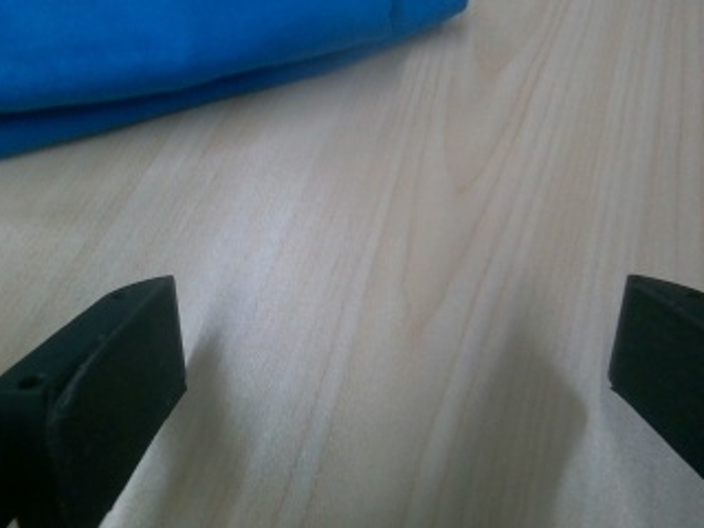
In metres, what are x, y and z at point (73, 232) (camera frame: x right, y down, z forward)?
(-0.069, -0.008, 0.117)

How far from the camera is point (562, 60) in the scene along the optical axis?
0.483 feet

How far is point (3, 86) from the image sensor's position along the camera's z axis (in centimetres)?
10.8

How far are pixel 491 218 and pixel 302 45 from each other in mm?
66

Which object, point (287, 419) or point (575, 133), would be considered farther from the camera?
point (575, 133)

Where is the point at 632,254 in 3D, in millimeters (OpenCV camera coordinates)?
(71, -3, 121)

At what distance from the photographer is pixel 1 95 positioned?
108 mm

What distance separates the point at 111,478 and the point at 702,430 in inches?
3.45

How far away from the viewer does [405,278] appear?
11.6cm

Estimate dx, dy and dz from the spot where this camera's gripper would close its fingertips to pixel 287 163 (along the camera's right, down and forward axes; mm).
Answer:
(-26, -34, 14)

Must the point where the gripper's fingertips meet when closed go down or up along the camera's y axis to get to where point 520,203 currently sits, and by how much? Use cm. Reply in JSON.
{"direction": "up", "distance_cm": 2.3}

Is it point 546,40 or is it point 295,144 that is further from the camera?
point 546,40

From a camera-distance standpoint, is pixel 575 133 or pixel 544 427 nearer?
pixel 544 427

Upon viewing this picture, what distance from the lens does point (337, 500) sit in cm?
9.6

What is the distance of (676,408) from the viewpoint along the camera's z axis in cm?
7.7

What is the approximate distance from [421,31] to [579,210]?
0.07m

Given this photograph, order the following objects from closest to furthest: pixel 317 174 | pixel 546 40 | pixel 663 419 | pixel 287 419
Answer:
1. pixel 663 419
2. pixel 287 419
3. pixel 317 174
4. pixel 546 40

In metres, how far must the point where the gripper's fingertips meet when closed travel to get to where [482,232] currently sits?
0.03

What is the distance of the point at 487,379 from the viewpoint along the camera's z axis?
0.11 metres

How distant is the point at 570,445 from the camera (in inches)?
4.02

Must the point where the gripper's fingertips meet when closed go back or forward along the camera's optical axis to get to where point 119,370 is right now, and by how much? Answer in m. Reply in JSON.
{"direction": "back", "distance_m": 0.044}

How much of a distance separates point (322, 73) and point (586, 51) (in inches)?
3.28

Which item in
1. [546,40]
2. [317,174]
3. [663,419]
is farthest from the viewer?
[546,40]

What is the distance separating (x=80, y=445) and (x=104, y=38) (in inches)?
3.96

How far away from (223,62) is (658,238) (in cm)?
11.9

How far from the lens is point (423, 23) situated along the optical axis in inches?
5.45

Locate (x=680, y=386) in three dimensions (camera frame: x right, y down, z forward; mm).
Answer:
(52, 19, 75)
